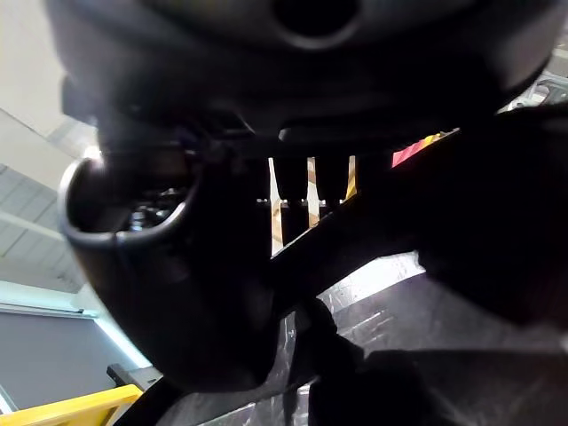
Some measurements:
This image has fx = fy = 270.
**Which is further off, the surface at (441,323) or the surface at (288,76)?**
surface at (441,323)

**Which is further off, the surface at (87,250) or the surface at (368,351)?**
surface at (368,351)

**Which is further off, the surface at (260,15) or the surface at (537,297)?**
surface at (537,297)

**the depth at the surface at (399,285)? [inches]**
3.2

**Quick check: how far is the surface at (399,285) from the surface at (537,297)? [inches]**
1.2

